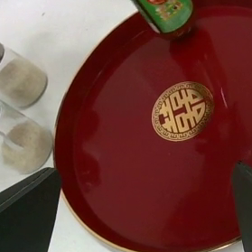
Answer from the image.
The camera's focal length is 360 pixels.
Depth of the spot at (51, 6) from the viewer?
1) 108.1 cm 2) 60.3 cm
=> 2) 60.3 cm
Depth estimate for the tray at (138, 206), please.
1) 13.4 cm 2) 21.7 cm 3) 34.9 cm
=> 3) 34.9 cm
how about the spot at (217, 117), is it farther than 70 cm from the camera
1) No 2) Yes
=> 1) No
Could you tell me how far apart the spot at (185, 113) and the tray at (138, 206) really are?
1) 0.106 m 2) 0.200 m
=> 1) 0.106 m
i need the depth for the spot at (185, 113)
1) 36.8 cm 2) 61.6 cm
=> 1) 36.8 cm
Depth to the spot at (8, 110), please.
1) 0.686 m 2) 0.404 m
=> 2) 0.404 m
